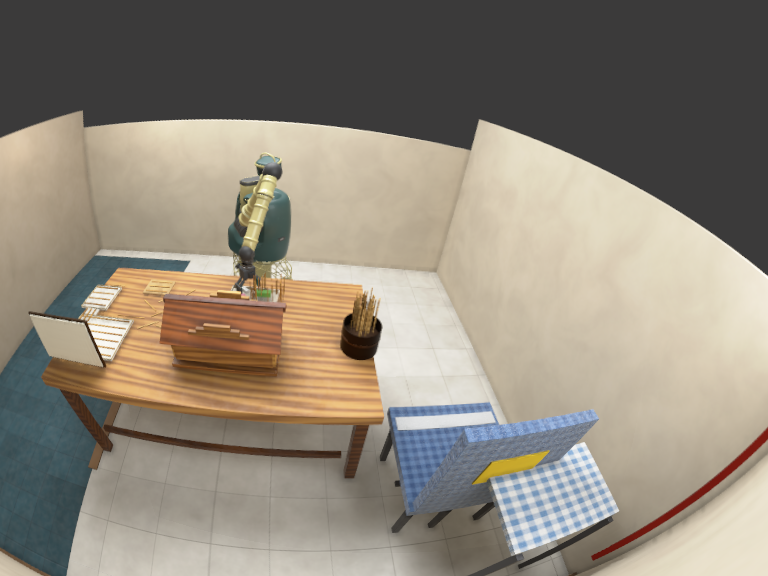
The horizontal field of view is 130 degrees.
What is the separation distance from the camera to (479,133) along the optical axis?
119.35 inches

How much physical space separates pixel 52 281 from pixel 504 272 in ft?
14.026

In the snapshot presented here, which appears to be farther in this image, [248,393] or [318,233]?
[318,233]

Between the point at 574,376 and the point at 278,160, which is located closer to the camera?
the point at 574,376

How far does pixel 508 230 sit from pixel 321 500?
2.313 m

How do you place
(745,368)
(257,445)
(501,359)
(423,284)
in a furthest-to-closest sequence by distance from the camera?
(423,284) → (501,359) → (257,445) → (745,368)

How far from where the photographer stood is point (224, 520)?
4.490ft

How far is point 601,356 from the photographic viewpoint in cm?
151.7

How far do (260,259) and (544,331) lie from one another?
201.3cm

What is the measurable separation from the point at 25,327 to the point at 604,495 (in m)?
4.256

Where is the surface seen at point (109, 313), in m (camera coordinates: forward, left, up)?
(1.450, 1.536, -0.143)

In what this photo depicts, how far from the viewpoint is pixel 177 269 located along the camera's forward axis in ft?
10.195

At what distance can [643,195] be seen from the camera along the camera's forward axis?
127.1 cm

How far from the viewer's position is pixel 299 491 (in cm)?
163.5

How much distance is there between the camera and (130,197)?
2.872 meters

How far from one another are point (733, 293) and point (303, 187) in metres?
3.388

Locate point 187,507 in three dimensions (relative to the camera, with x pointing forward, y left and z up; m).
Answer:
(1.357, 1.079, -1.205)

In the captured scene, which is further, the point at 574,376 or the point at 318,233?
the point at 318,233

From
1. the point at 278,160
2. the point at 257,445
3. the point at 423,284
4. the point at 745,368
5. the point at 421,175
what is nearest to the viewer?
the point at 745,368

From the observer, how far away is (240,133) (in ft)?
9.133

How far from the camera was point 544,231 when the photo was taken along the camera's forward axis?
208.3 cm

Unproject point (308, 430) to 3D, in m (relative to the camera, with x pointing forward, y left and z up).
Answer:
(1.997, 0.484, -0.914)

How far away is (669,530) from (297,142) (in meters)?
3.797
